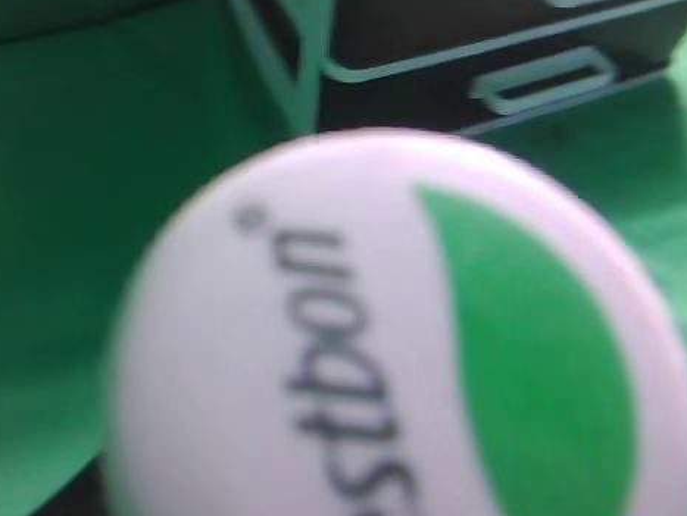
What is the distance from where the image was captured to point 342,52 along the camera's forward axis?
460 mm

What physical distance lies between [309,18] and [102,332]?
0.24m

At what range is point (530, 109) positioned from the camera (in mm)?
599

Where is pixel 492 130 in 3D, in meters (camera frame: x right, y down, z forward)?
(0.120, -0.104, 0.597)

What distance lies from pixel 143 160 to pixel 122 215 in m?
0.05

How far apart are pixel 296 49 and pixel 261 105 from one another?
0.09m

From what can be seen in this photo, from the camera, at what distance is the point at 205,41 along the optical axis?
2.052ft

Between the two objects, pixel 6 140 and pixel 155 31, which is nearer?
pixel 6 140

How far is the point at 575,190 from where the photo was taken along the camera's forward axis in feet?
1.87

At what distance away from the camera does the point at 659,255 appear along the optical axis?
54.2 centimetres

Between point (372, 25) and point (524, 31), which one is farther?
point (524, 31)

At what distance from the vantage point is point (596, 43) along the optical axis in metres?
0.56

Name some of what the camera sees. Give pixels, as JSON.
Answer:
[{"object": "water bottle", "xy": [408, 387]}]

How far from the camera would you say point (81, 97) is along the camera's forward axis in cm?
57.3

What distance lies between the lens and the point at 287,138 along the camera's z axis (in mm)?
573

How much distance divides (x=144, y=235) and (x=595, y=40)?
0.36 m

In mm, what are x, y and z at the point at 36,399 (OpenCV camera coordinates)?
(-187, 86, 432)
